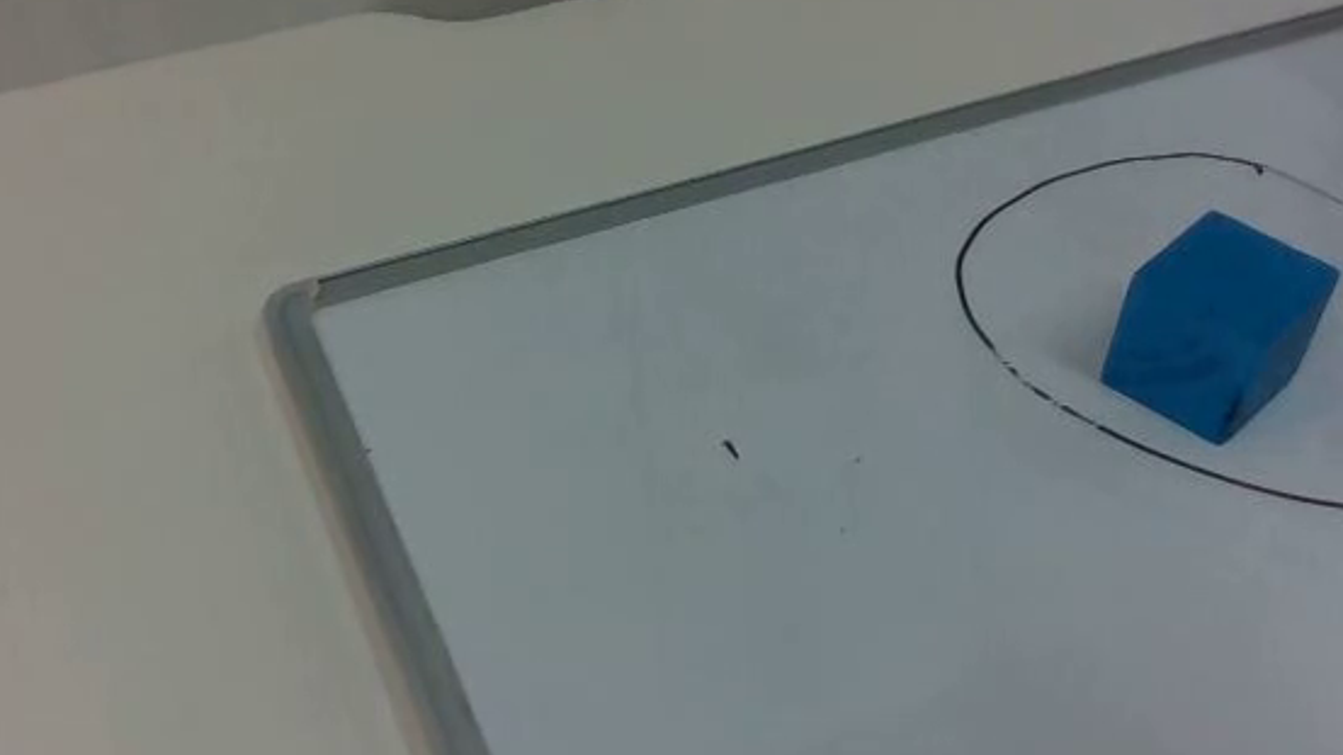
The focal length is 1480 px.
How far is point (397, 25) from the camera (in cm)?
72.9
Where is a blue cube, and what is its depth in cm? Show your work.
Pixel: (1217, 319)
Opposite edges: (1169, 415), (1260, 233)
Span in the image = √((1260 - 1169)² + (415 - 233)²) = 203 px
True span ≈ 6.8 cm
Depth = focal length × true span / span in the image = 1480 × 6.8 / 203 = 49.6 cm
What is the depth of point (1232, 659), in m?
0.462
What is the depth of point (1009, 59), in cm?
69.4
